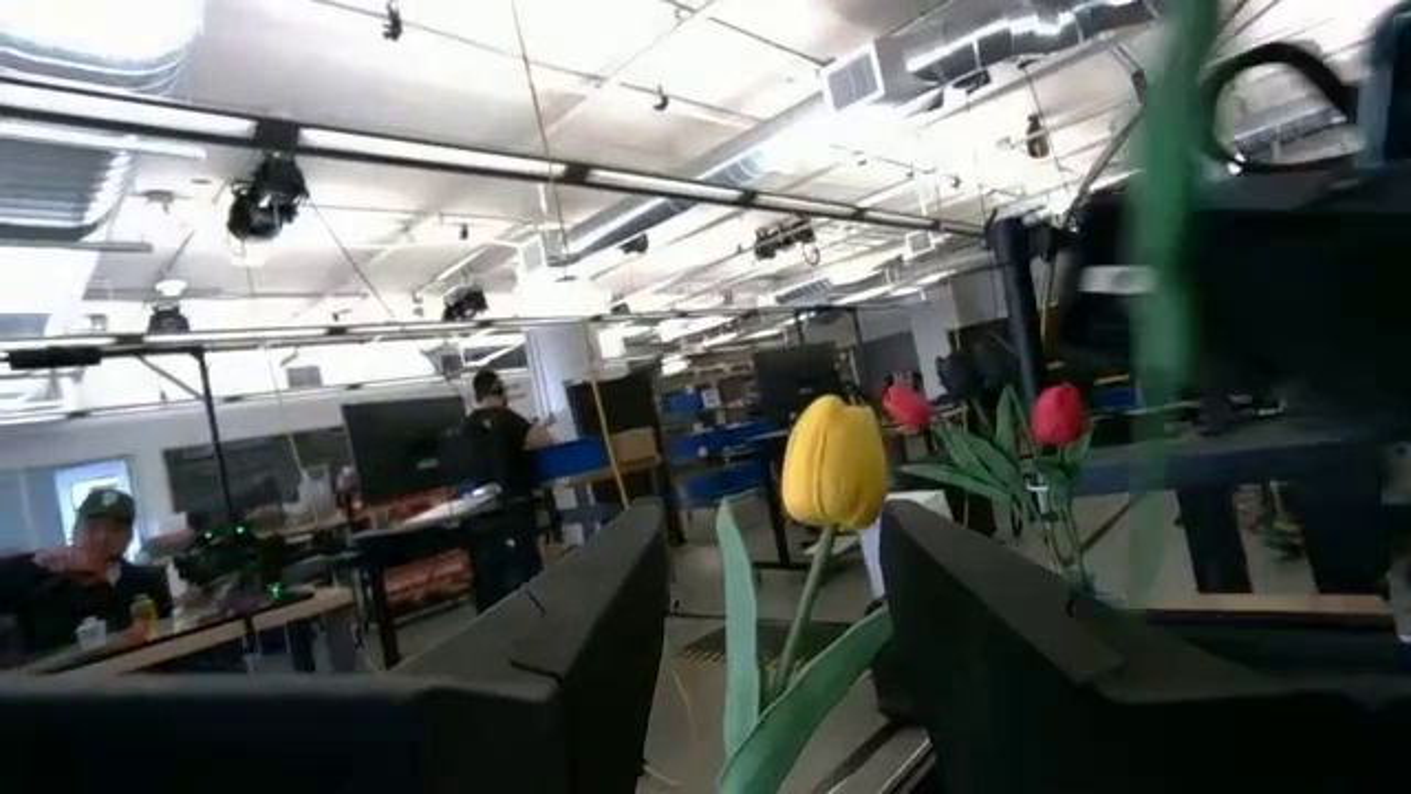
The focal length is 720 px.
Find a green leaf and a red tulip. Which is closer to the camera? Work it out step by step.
Green leaf: pixel (761, 762), depth: about 22.2 cm
Red tulip: pixel (1061, 415), depth: about 50.9 cm
Comparison: 22.2 < 50.9
Closer to the camera: green leaf
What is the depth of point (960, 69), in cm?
367.6
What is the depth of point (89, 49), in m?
2.225
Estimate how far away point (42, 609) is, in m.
2.176
